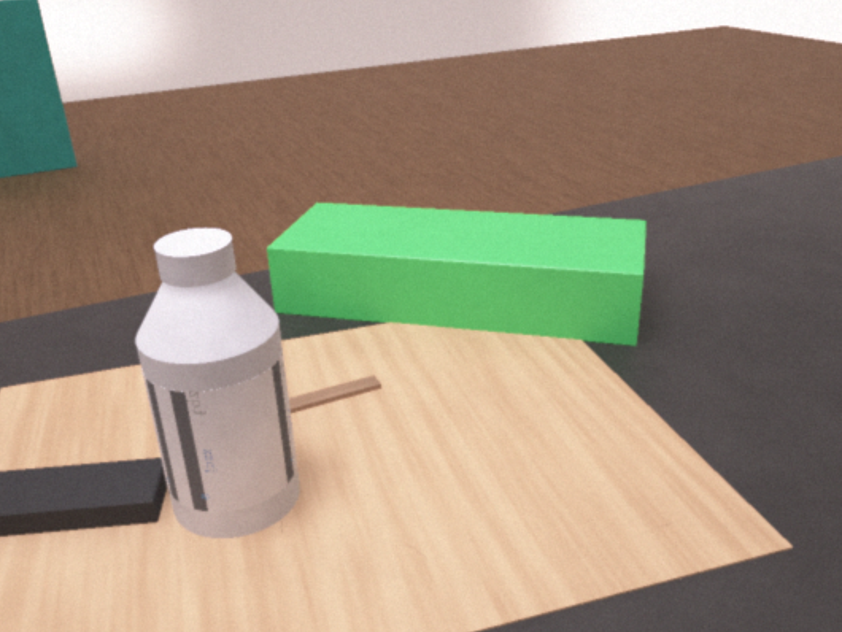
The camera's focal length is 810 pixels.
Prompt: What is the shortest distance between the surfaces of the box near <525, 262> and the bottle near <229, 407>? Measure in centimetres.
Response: about 15.4 cm

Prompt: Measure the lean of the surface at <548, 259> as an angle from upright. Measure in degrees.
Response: about 89 deg

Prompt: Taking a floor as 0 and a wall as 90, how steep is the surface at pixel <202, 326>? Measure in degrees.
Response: about 57 deg

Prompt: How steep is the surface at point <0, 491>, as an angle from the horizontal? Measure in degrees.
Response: about 0 deg

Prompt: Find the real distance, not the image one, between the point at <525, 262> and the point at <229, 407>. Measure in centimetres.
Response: about 23.0 cm

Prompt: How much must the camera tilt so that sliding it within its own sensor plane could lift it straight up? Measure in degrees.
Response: about 27 deg

